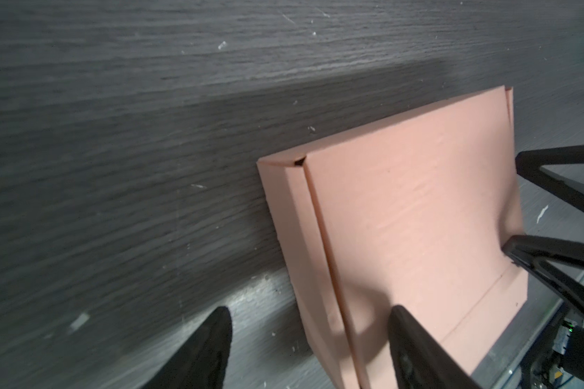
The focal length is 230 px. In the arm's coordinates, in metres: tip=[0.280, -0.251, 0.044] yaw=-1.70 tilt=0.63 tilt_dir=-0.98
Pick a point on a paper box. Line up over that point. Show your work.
Paper box: at (393, 200)
Spot straight below the gripper: (274, 286)
Error right in the image ≈ 0.034 m
Error up in the image ≈ 0.046 m
Image right, in the arm's axes = (cos(yaw), sin(yaw)) = (cos(-1.70), sin(-1.70)) = (-0.129, -0.992)
Image up, in the arm's axes = (-sin(yaw), cos(yaw)) = (0.992, -0.129)
Move = error right × image right + error up × image up = 0.034 × (-0.129, -0.992) + 0.046 × (0.992, -0.129) = (0.041, -0.040) m
New position = tip + move = (0.280, -0.251) + (0.041, -0.040) = (0.321, -0.291) m
Distance to move = √(0.041² + (-0.040)²) = 0.057 m
Lined up before moving (within 0.02 m)? 0.057 ≥ 0.02, so no
